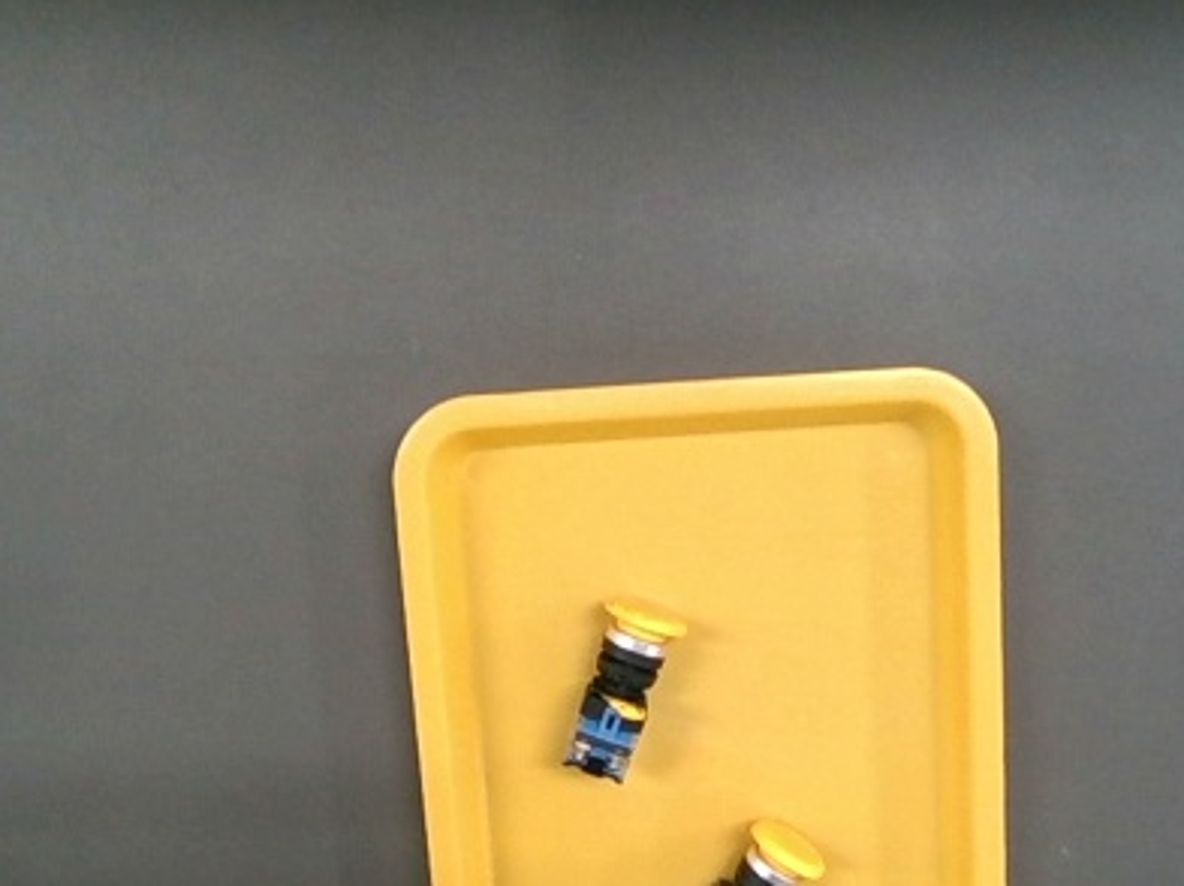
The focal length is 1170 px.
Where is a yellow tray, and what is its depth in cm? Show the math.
Position in the image: (808, 516)
Endpoints: (419, 751), (1002, 719)
Size in pixels = sqrt((1002 - 419)^2 + (751 - 719)^2) = 584 px
Actual size: about 27.0 cm
Depth = focal length * actual size / size in pixels = 1170 * 27.0 / 584 = 54.1 cm
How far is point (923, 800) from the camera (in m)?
0.561
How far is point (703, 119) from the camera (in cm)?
51.8
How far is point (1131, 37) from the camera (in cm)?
50.8
